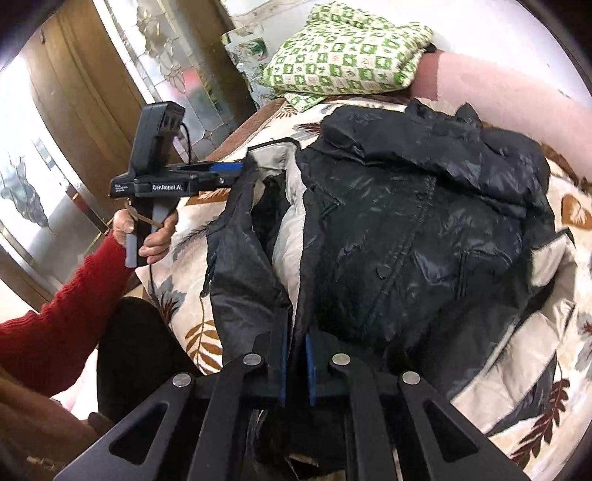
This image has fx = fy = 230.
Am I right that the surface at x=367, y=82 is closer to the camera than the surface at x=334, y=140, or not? No.
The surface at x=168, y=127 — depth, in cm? 19.8
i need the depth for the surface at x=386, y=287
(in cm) 21.2
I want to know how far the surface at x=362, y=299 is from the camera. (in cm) 21.3
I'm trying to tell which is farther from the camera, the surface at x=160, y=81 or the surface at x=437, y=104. surface at x=160, y=81
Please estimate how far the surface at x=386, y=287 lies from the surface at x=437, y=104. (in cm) 53.0
